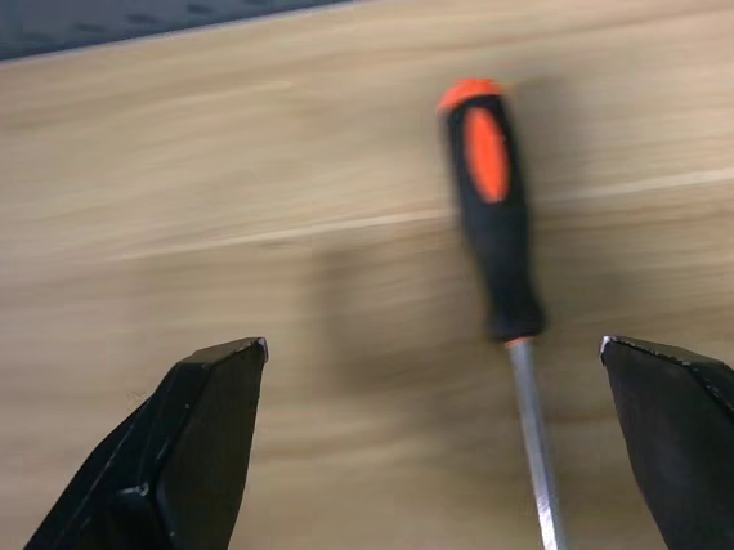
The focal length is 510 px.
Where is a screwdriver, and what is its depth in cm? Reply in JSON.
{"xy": [487, 173], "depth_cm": 15.7}
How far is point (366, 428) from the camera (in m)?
0.157
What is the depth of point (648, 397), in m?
0.087
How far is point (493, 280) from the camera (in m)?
0.154
